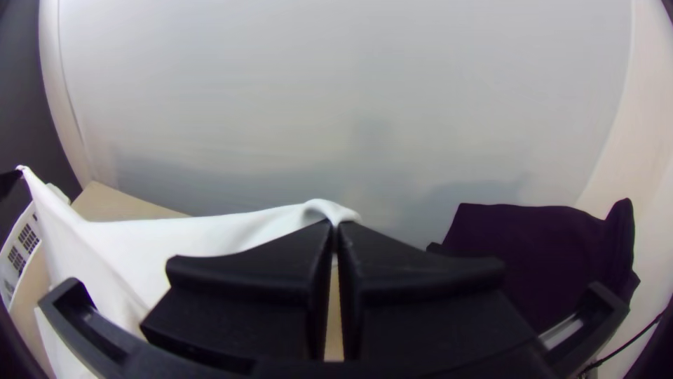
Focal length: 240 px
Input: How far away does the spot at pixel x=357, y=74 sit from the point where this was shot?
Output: roughly 367 mm
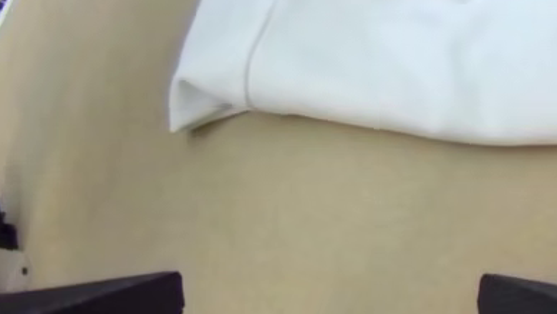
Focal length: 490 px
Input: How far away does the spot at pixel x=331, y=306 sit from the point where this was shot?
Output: roughly 227 mm
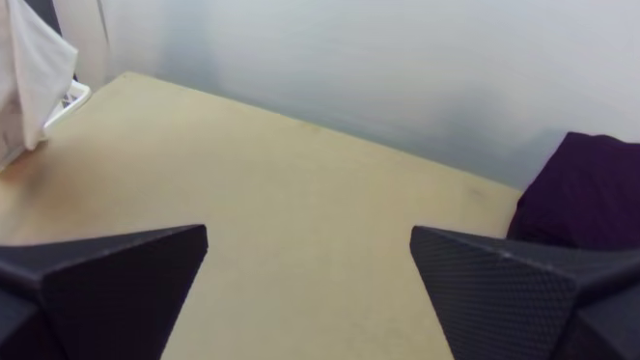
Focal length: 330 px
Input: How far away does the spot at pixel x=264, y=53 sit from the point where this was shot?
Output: roughly 703 mm
